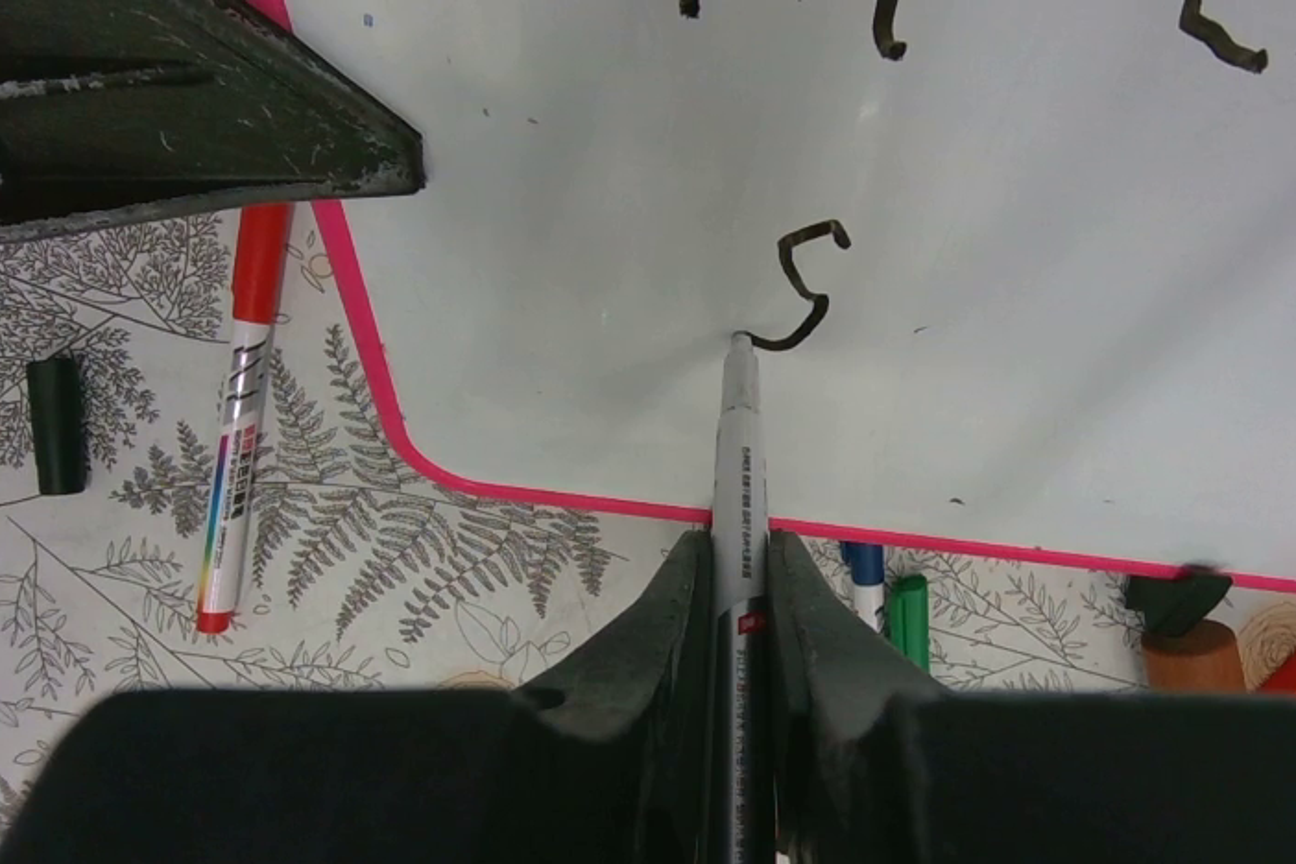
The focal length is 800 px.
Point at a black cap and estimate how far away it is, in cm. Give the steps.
Position in the image: (54, 379)
Edges: (52, 357), (65, 493)
Size in the image = √((65 − 52)² + (493 − 357)²) = 137 px
True size ≈ 4.2 cm
Depth = focal length × true size / size in the image = 800 × 4.2 / 137 = 24.5 cm
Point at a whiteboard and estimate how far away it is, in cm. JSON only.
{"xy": [1158, 359], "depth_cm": 18.9}
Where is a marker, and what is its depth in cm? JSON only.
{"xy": [261, 290], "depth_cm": 24.3}
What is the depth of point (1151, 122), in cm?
14.4
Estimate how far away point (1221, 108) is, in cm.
14.1
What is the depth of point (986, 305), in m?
0.179
